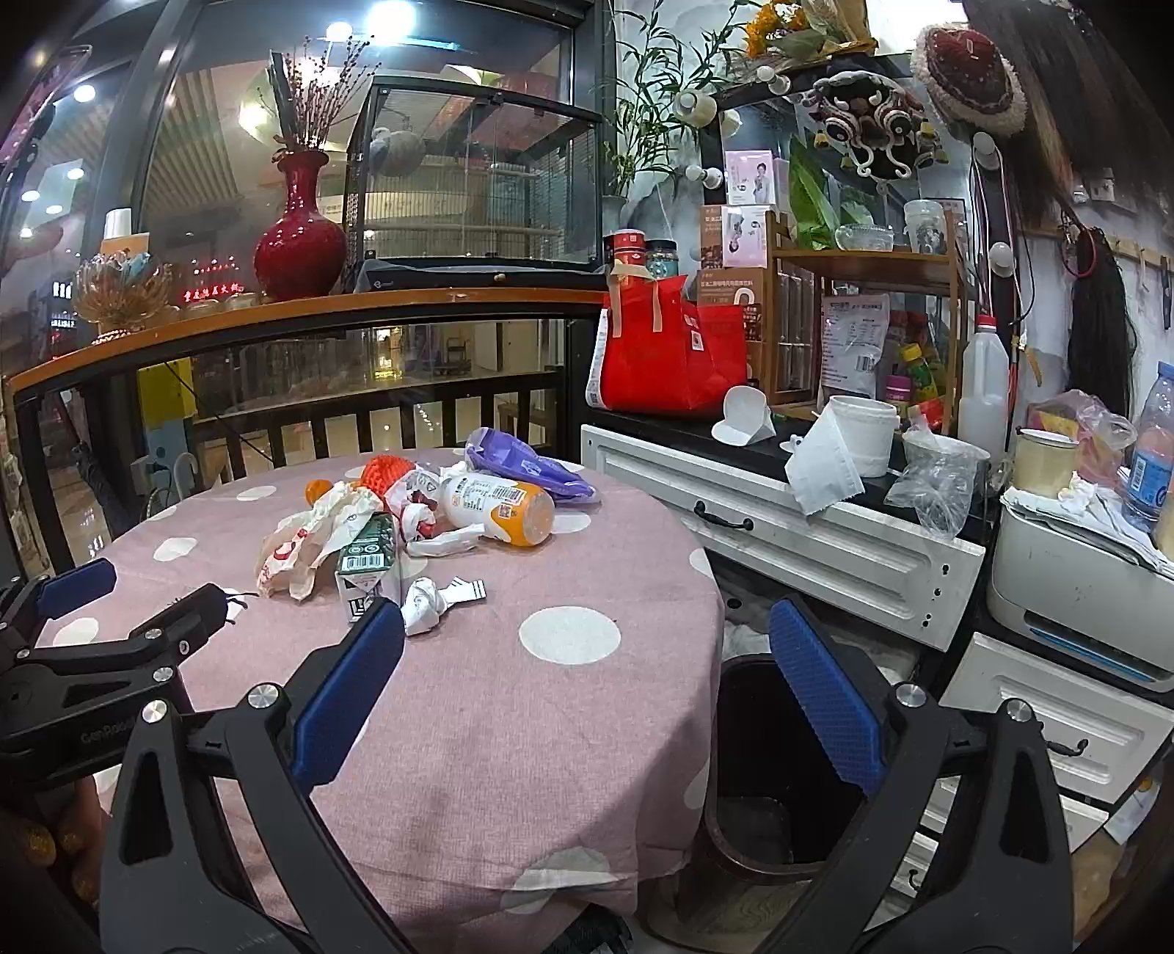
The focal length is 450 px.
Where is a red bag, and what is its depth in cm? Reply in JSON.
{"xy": [661, 353], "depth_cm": 78.7}
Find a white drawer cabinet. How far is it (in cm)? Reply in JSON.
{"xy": [808, 536], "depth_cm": 56.3}
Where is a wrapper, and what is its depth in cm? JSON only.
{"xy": [434, 599], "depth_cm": 29.9}
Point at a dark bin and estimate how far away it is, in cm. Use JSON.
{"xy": [778, 778], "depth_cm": 52.1}
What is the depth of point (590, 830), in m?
0.16
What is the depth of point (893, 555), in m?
0.47
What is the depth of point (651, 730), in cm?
21.9
